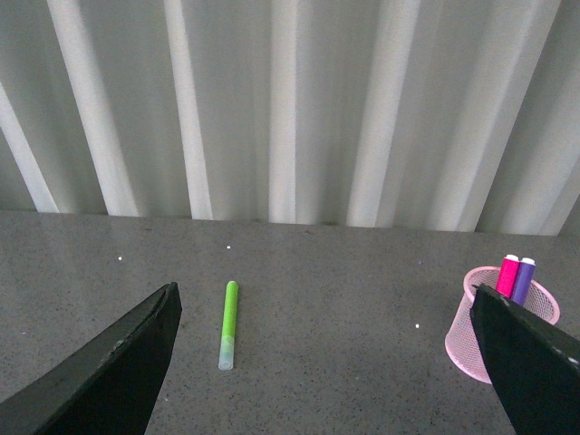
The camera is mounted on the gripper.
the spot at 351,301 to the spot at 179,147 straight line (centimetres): 38.7
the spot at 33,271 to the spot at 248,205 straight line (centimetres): 36.5
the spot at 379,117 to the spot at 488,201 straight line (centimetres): 27.7
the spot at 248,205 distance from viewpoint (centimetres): 70.8
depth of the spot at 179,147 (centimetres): 62.7
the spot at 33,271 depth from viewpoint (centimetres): 53.5
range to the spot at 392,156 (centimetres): 59.0
